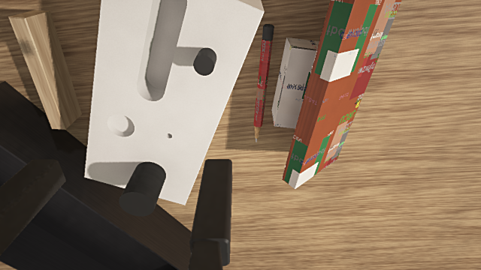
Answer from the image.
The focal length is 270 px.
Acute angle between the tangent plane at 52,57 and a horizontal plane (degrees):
90°
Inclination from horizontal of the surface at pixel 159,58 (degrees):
0°
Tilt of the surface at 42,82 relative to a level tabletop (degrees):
0°
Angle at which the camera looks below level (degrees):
56°
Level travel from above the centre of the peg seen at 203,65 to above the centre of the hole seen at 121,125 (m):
0.089 m
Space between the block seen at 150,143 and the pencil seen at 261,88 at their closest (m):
0.011 m
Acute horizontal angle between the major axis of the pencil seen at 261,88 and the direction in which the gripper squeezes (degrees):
87°
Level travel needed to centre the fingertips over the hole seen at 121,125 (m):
0.072 m
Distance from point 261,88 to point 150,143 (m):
0.112 m
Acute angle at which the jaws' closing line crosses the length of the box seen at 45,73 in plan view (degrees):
87°
